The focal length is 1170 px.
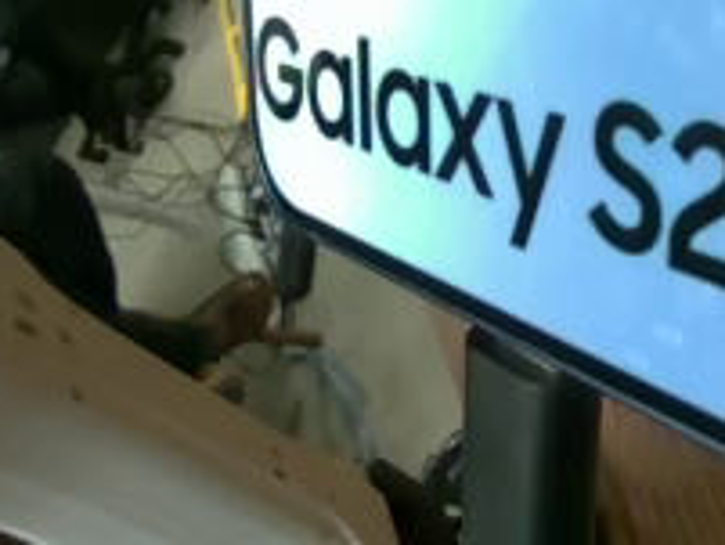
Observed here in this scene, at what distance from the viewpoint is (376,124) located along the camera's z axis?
8.5 centimetres

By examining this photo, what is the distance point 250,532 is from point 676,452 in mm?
236

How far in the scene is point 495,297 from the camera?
79 mm

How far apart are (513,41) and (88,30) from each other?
3.625 metres

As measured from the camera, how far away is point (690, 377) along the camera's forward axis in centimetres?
6.6

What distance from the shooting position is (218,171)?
3.141 m

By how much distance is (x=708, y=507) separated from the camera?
51.2 centimetres

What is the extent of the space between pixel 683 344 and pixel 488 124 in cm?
1.9

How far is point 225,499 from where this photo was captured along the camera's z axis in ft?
1.225

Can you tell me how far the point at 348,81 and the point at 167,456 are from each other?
0.934ft

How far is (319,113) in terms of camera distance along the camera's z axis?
0.090 meters

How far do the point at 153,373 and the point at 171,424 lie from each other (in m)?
0.018

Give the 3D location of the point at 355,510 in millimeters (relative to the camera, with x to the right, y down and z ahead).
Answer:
(0, 83, 420)

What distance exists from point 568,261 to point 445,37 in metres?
0.017

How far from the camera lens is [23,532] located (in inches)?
13.92

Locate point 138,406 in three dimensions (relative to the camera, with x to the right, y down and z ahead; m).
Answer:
(-0.062, 0.038, 0.353)

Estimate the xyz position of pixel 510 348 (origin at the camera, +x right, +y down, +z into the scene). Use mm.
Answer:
(11, 5, 84)

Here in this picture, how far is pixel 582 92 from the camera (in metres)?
0.068
